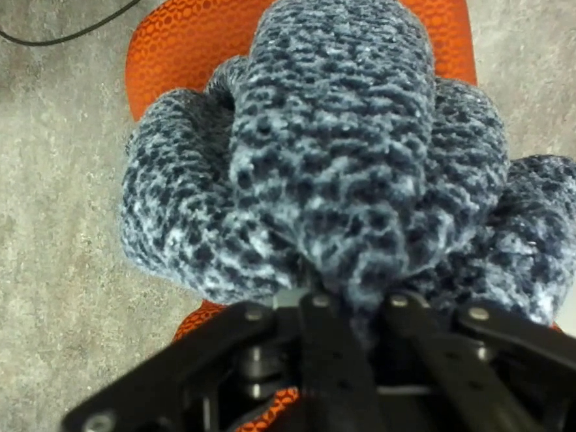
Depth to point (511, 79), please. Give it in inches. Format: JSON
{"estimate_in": 46.5}
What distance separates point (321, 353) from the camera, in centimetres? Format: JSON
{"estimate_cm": 9.9}
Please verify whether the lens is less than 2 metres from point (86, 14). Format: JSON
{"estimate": true}
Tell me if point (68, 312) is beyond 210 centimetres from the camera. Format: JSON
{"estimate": false}
